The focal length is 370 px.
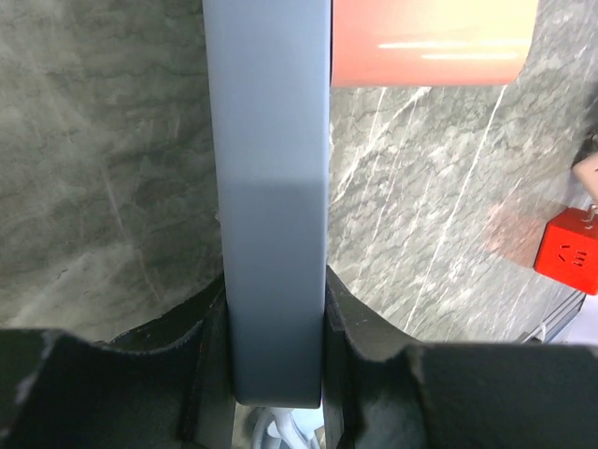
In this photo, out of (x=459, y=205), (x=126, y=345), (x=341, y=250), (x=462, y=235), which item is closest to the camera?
(x=126, y=345)

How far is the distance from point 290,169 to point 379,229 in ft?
0.411

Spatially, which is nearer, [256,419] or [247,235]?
[247,235]

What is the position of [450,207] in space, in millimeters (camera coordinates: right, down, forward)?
(101, -13, 240)

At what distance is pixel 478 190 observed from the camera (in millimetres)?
255

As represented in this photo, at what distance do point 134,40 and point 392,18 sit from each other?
2.79 inches

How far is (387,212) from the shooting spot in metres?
0.201

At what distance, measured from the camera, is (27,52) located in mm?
89

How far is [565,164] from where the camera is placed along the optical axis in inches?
13.34

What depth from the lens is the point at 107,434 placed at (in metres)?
0.047

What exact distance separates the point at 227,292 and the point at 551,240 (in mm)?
388

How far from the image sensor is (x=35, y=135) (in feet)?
0.315

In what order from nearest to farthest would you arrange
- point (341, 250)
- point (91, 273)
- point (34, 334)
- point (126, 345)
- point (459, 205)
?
1. point (34, 334)
2. point (126, 345)
3. point (91, 273)
4. point (341, 250)
5. point (459, 205)

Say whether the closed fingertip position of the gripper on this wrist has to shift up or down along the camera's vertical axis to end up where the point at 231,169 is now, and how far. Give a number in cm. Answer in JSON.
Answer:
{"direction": "up", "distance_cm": 3.1}

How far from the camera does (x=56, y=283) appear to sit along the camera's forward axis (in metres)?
0.113

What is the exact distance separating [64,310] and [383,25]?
0.124 meters

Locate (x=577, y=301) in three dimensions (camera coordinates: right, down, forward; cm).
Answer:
(47.2, 12.6, 60.8)

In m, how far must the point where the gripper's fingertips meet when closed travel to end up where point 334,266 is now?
0.049

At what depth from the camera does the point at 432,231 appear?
0.238m

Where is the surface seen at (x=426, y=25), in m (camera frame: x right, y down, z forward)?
(0.028, -0.043, 0.077)

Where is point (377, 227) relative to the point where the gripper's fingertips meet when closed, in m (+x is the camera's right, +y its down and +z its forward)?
(0.050, -0.017, 0.051)

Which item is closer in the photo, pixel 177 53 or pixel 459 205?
pixel 177 53

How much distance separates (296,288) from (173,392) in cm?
4.3

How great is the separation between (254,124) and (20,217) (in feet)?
0.238

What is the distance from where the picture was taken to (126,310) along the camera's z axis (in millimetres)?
130

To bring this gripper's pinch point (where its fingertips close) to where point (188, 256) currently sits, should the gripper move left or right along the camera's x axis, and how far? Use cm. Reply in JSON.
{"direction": "left", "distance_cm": 3.5}

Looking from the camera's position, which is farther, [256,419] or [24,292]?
[256,419]
